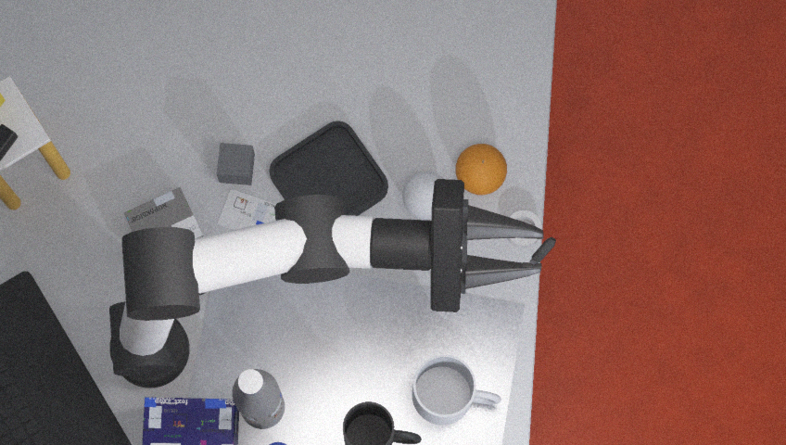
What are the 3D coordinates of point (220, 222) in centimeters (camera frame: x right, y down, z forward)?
(-24.0, 0.1, 229.3)

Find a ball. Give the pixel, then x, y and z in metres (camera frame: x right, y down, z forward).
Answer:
(420, 194), at (0.037, -0.038, 2.240)

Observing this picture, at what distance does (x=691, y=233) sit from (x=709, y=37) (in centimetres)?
37.2

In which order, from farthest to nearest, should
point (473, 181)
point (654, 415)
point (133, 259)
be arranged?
point (654, 415) > point (473, 181) > point (133, 259)

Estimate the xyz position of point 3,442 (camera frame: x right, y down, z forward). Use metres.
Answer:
(-0.519, 0.293, 2.204)

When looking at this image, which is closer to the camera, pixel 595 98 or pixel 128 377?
pixel 128 377

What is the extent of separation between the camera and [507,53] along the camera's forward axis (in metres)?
2.359

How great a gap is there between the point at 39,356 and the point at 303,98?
20.11 inches

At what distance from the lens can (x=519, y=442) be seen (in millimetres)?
2225

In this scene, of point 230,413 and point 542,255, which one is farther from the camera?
point 230,413

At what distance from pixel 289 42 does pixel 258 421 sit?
1.836 feet

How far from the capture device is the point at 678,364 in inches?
113.57

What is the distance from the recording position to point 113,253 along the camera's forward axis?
89.83 inches

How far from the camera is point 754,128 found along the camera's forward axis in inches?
117.74

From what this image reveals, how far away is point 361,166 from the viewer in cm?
231.3

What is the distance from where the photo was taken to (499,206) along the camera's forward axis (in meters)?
2.305

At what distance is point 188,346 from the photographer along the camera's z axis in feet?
7.330

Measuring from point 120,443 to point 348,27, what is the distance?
667mm
